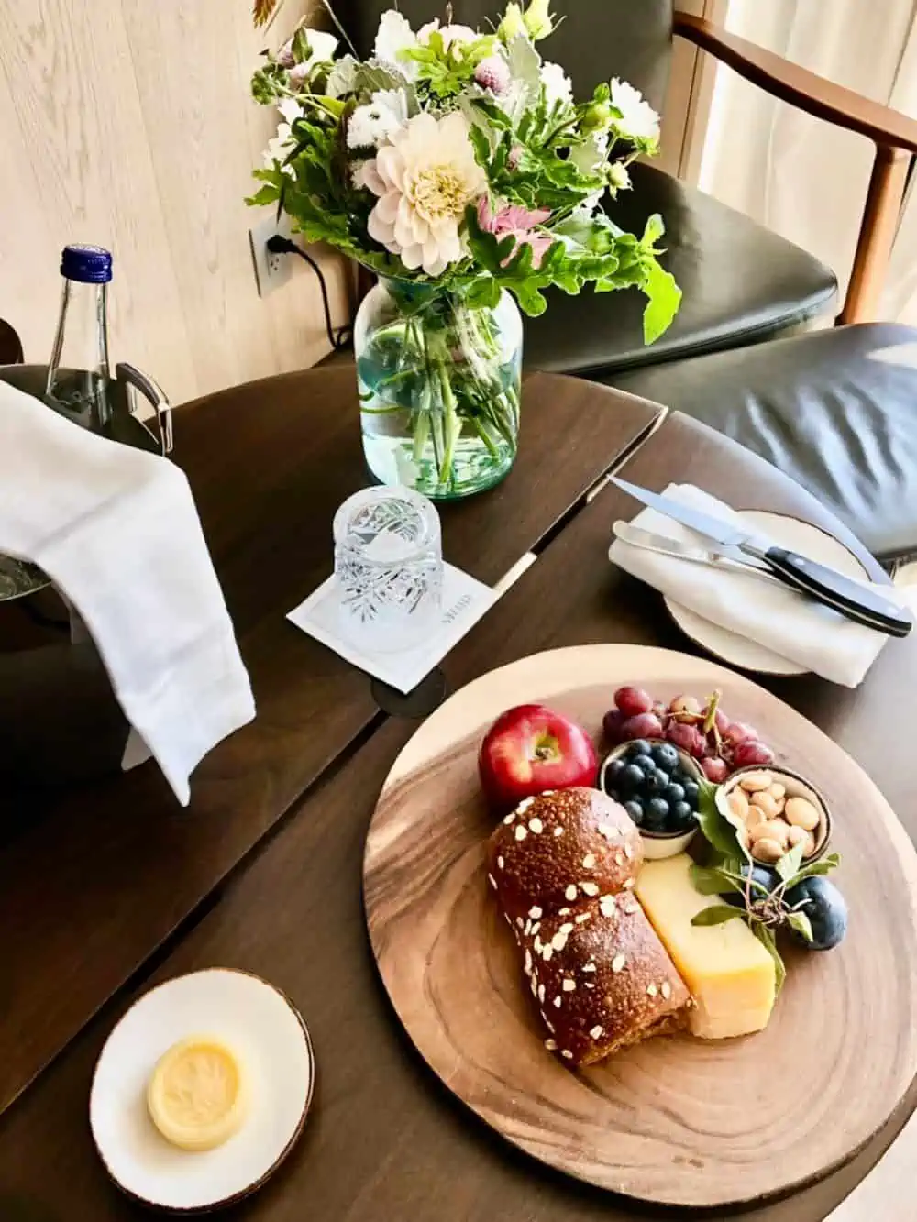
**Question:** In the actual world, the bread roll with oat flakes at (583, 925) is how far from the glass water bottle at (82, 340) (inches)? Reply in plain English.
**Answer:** About 20.0 inches.

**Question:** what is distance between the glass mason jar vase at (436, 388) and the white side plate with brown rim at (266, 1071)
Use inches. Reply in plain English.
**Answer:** Best guess: 19.7 inches.

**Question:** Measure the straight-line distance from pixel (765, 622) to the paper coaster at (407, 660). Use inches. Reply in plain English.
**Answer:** They're about 10.1 inches apart.

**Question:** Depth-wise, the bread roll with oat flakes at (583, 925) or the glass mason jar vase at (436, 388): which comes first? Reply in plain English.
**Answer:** Going with the bread roll with oat flakes.

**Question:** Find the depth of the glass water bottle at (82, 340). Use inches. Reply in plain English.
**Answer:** I'd say 44.2 inches.

